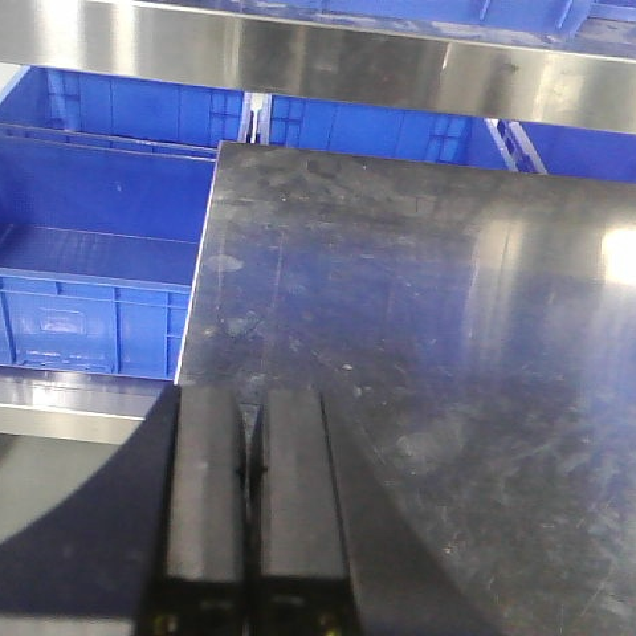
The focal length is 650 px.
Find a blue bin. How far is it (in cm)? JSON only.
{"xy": [316, 125], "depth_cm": 126.4}
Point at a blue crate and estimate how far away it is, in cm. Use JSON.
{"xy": [41, 255], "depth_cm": 109.5}
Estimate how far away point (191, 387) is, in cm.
11.7
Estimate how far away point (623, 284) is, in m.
0.45
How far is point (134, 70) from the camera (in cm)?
52.3
